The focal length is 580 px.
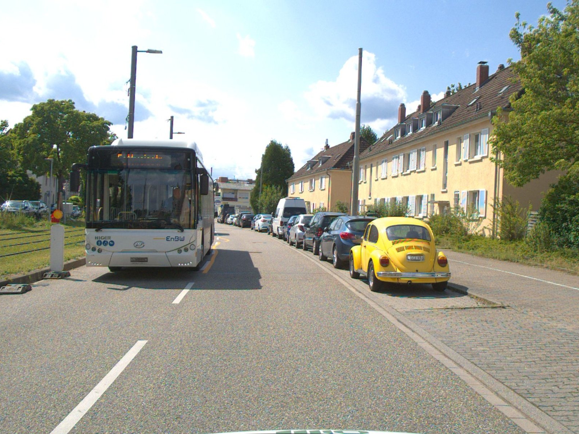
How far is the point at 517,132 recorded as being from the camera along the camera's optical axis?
19491 millimetres

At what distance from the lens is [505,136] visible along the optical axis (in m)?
19.1

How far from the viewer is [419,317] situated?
356 inches

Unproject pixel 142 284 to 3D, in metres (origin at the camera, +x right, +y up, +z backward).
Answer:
(-3.19, -1.40, -12.70)

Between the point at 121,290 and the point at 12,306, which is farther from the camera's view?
the point at 121,290

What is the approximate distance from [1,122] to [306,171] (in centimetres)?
4601

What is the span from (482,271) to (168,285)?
849 centimetres

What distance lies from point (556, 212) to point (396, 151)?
71.5ft

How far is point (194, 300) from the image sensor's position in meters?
10.6

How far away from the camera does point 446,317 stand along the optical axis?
29.5 ft

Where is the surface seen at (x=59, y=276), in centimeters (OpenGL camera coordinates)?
(-535, -132, -1363)

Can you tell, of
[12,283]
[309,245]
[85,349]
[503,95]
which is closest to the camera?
[85,349]

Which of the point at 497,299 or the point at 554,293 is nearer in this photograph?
the point at 497,299

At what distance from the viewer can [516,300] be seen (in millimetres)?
10311

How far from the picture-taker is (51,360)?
6194mm

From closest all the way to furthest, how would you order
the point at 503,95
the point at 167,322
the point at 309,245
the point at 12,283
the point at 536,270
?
the point at 167,322 < the point at 12,283 < the point at 536,270 < the point at 309,245 < the point at 503,95

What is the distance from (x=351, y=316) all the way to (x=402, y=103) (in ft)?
151

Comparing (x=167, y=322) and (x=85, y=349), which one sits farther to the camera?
(x=167, y=322)

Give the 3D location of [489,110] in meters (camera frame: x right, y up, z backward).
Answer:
(10.08, 5.11, -29.37)

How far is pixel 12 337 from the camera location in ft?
24.3

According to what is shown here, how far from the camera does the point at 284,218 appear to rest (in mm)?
35259

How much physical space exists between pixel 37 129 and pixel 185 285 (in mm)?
44463

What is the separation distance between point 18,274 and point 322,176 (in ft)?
179
